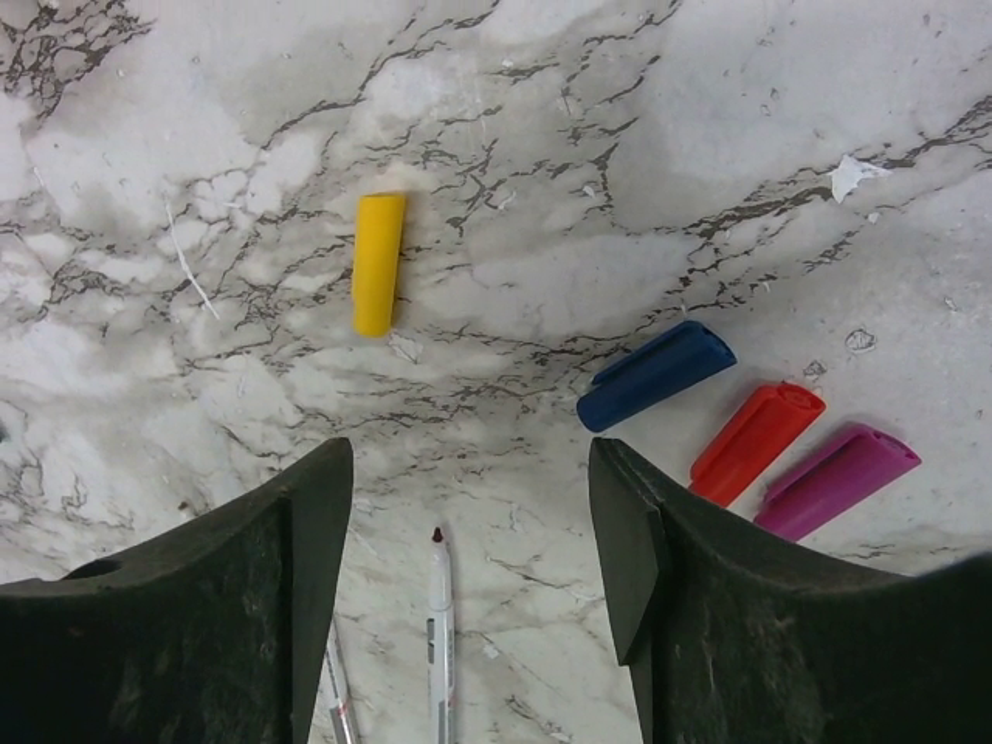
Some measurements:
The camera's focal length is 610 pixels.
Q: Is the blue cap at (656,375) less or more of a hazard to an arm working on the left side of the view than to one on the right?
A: Less
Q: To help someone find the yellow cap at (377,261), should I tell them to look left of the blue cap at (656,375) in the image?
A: Yes
